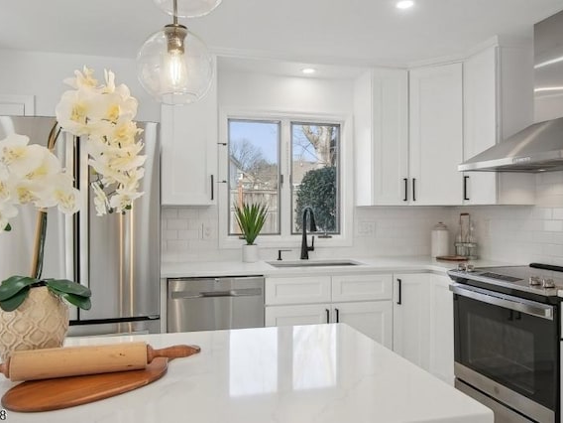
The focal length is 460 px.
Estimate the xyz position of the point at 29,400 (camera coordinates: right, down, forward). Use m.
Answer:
(-0.50, 0.37, 0.90)

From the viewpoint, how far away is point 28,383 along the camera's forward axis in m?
0.99

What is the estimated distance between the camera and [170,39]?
53.8 inches

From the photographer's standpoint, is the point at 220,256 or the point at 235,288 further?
the point at 220,256

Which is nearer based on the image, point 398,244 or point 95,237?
point 95,237

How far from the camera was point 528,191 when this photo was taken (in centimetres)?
320

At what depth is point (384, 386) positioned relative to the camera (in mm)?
1034

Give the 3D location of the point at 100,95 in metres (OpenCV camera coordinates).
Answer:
(-0.38, -0.24, 0.96)

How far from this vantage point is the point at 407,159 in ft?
11.7

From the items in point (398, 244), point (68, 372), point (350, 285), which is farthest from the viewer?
point (398, 244)

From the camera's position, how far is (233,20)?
276 centimetres

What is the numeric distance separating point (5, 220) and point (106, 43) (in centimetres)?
253

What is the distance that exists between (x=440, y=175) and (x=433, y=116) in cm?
44

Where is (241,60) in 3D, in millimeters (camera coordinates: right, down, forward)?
(-291, -1093, 3336)

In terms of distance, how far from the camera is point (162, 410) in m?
0.89

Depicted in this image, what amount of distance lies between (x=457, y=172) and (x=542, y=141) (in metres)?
0.81

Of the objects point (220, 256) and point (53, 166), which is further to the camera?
point (220, 256)

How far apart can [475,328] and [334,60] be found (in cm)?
209

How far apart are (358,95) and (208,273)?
1941mm

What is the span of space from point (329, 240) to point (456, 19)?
1.86m

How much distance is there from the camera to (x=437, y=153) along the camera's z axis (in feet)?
11.4

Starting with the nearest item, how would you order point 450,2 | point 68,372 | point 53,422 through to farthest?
point 53,422 < point 68,372 < point 450,2

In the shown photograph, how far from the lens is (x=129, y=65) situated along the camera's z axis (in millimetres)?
3441
